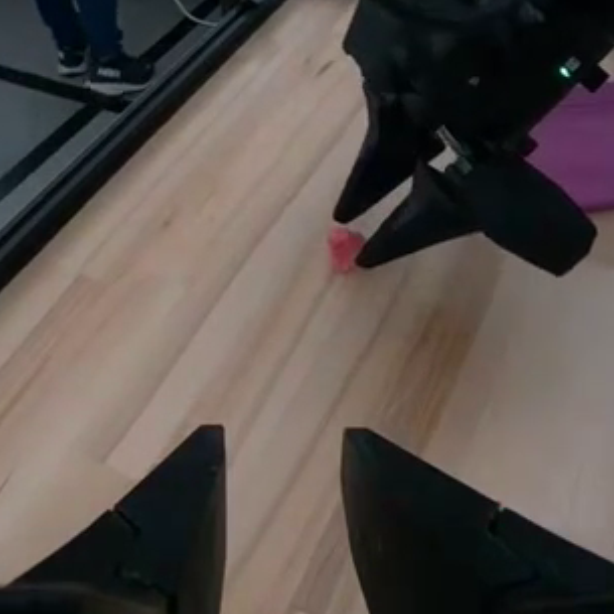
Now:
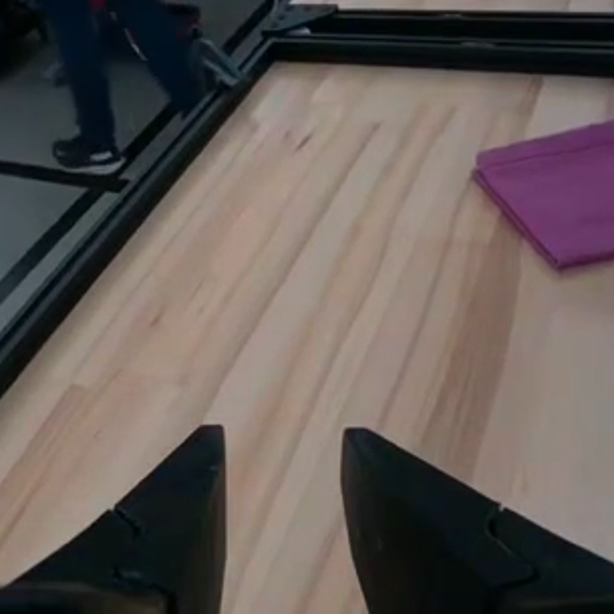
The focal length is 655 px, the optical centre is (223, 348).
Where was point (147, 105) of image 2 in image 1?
[162, 17]
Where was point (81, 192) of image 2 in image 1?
[79, 106]
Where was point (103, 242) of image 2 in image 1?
[120, 142]
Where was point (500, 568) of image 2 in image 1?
on the gripper
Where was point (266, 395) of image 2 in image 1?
[269, 302]
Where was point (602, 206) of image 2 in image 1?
[604, 160]
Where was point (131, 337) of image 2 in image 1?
[142, 236]
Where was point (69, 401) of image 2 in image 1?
[78, 290]
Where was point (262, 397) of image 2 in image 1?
[265, 303]
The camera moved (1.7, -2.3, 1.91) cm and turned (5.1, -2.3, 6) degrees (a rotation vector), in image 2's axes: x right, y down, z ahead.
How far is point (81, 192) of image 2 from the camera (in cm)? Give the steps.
Same point in image 1: (79, 106)
Lens distortion: small
Corrected for the turn = (79, 106) rotated by (-5.1, 2.3, -6) degrees = (89, 186)
Disparity in x = 89 - 81 = 8 px, too small to triangulate
Estimated depth: about 209.7 cm
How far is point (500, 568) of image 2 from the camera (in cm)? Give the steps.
Same point in image 1: it moves with the camera, so can't triangulate
Estimated depth: about 6.1 cm
